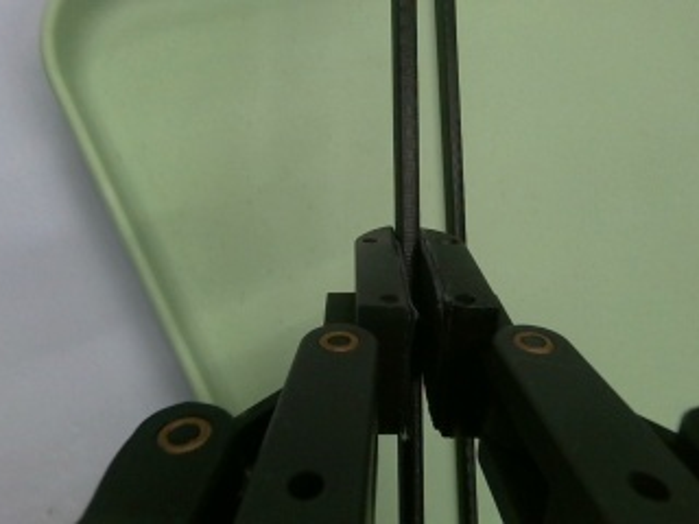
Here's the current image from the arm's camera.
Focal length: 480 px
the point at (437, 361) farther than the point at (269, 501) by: 3cm
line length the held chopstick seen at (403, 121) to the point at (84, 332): 10cm
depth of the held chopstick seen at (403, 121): 10cm
